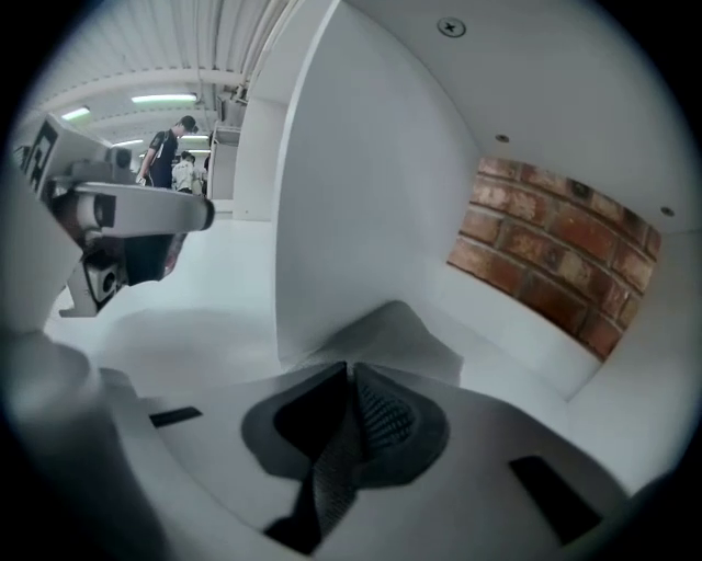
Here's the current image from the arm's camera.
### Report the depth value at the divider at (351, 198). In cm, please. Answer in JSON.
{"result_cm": 9}

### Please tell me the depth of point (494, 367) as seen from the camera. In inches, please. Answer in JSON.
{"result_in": 6}

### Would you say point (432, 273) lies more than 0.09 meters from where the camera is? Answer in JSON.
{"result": true}

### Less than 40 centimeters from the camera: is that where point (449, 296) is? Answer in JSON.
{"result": true}

